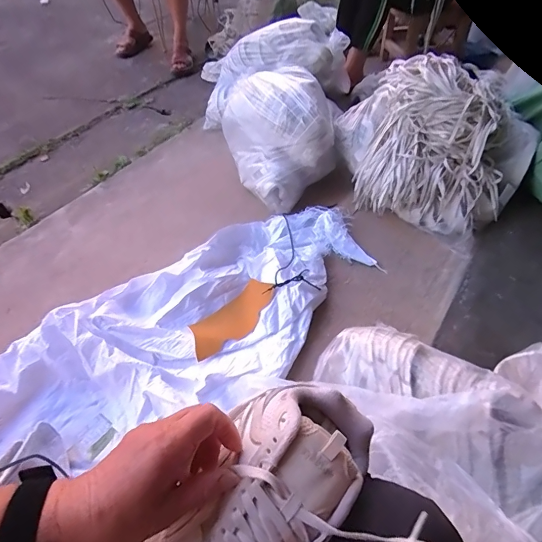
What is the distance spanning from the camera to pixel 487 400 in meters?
0.620

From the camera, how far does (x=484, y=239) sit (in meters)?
1.104

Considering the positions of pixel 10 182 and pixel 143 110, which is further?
pixel 143 110

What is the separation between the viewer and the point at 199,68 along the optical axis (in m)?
2.220

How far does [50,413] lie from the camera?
833 millimetres

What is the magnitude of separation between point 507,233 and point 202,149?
3.555ft

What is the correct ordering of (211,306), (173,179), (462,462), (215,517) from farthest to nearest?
(173,179) → (211,306) → (462,462) → (215,517)

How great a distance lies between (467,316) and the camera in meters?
0.925

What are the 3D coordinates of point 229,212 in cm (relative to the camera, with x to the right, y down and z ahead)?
(-13.7, -19.6, 130.9)

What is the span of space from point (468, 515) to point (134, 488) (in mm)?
498

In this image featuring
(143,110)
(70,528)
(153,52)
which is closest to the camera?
(70,528)

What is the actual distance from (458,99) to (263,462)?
1.031 meters

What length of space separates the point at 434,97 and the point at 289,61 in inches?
23.52

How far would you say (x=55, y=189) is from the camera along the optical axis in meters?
1.498

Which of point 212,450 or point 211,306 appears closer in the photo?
point 212,450

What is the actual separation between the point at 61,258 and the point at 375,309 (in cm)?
91.5

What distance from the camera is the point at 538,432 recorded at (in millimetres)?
580

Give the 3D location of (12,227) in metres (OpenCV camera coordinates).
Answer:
(-0.853, -0.143, 1.299)

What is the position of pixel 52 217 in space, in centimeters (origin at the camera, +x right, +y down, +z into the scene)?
(-71.8, -17.5, 129.0)

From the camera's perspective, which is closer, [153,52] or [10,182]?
[10,182]

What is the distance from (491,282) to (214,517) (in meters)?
0.934

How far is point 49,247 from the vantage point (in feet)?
3.946

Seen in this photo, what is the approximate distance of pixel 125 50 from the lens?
7.854 feet
